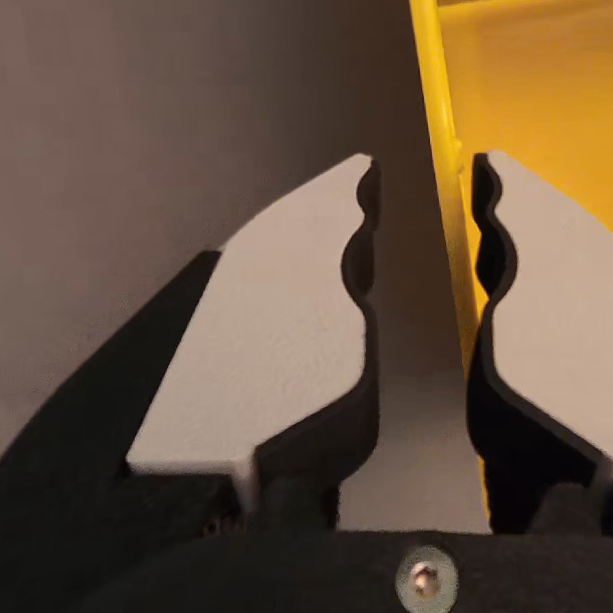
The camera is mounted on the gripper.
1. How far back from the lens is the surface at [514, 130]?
~19.6 centimetres
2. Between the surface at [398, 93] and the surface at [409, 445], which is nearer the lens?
the surface at [398, 93]
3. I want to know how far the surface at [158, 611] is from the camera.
~5.7 centimetres
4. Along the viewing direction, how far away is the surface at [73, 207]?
~23.6 centimetres
